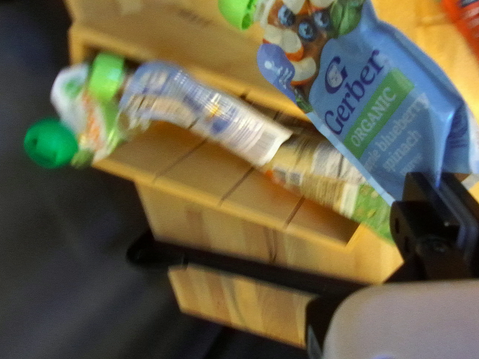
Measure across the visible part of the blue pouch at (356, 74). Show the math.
True span ~ 5.7 cm
Edges: (309, 118), (402, 33)
Apparent span = sqrt((402 - 309)**2 + (118 - 33)**2) = 126 px
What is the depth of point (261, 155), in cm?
32.6
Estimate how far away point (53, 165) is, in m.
0.26
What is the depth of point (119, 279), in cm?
68.6
